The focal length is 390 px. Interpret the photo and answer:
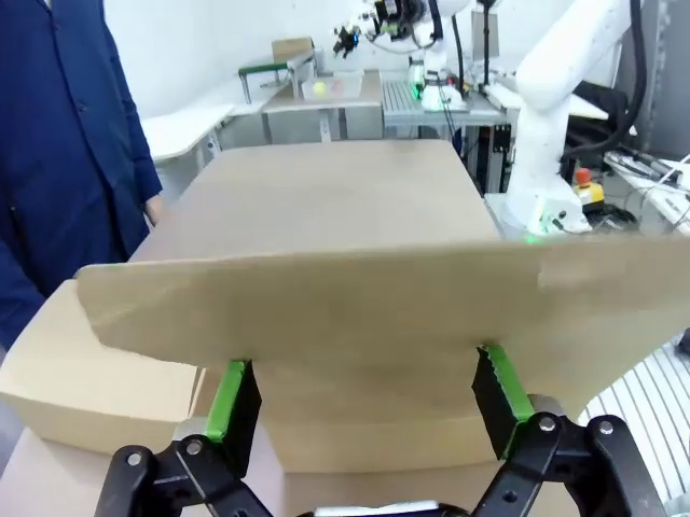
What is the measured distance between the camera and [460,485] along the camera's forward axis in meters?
0.275

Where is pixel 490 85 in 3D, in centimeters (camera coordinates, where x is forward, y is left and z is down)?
(208.7, -87.9, -108.1)

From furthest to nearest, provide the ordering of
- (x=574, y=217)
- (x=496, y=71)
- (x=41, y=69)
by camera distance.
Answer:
(x=496, y=71) → (x=574, y=217) → (x=41, y=69)

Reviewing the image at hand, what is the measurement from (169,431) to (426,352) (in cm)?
22.2

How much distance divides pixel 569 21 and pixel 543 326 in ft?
2.301

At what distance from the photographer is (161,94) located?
2353mm

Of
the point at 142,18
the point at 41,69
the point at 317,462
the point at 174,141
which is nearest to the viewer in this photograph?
the point at 317,462

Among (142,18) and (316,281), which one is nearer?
(316,281)

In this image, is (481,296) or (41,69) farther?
(41,69)

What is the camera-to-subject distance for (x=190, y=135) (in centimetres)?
118.0

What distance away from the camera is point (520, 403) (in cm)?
10.1

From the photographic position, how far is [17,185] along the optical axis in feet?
1.320

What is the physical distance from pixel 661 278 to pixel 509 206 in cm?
79.3

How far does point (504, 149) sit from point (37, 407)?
2031mm

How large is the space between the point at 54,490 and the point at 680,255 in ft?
1.567

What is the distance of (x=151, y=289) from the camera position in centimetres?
10.7

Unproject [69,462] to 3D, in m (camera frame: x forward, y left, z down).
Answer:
(0.283, 0.274, 0.198)

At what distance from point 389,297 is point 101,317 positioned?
0.323 feet

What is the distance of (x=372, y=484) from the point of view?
283 mm

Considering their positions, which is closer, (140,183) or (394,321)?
(394,321)

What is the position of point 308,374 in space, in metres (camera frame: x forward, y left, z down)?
(0.147, 0.014, 0.043)

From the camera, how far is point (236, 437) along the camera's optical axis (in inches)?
4.22

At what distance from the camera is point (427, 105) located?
5.922 feet
